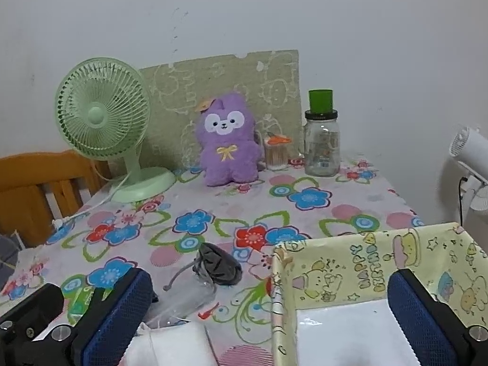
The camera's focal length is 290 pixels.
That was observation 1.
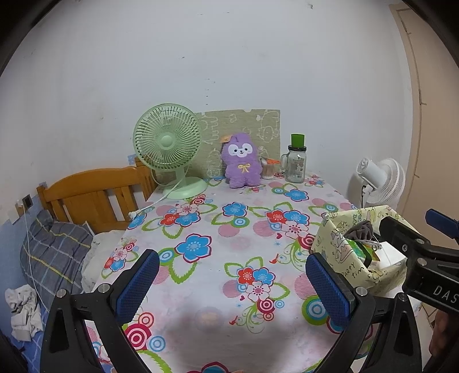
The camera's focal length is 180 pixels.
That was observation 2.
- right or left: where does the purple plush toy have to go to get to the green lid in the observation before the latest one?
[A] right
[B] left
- [A] right
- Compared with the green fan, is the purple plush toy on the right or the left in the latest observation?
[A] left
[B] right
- [B] right
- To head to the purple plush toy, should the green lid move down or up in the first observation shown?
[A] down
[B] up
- [A] down
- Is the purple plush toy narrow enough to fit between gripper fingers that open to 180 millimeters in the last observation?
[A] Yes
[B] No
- [A] Yes
